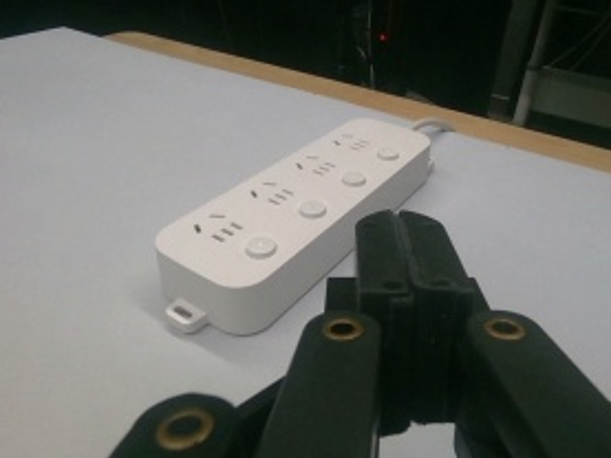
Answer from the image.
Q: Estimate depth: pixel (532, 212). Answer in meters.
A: 0.322m
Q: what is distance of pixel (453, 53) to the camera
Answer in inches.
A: 74.1in
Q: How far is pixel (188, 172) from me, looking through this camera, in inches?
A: 14.1in
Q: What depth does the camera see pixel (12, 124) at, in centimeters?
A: 41.9cm
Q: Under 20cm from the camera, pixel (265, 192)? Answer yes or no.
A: no
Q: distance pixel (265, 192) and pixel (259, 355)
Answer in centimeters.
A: 9.7cm
